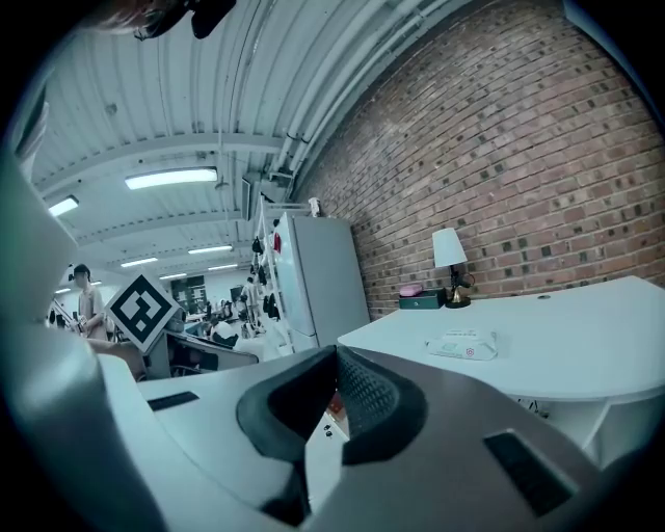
distance from camera to pixel (448,292): 79.1 centimeters
pixel (458,321) depth estimate: 51.4 centimeters
pixel (368,325)/pixel (338,167) closer to camera: pixel (368,325)
sensor-to-pixel (463,348) distance: 29.2 centimeters
